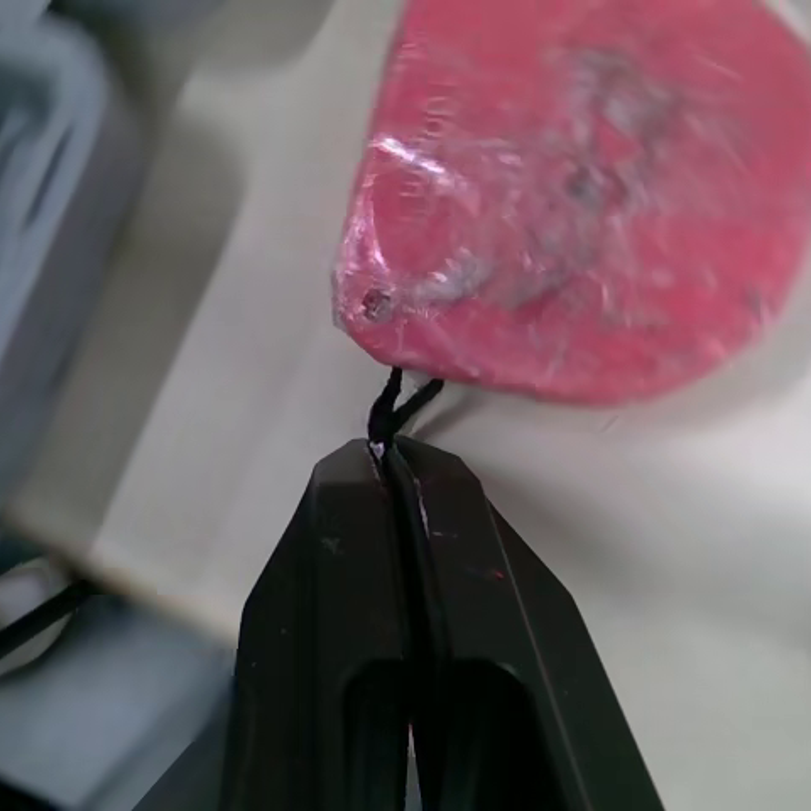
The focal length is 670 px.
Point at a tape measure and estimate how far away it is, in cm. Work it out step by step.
Pixel: (592, 205)
Edges: (365, 143), (809, 232)
Apparent size = √((809 - 365)² + (232 - 143)²) = 453 px
Physical size ≈ 5.4 cm
Distance = focal length · physical size / apparent size = 670 · 5.4 / 453 = 8.0 cm
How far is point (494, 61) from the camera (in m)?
0.083
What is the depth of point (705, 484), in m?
0.091
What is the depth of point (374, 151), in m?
0.086
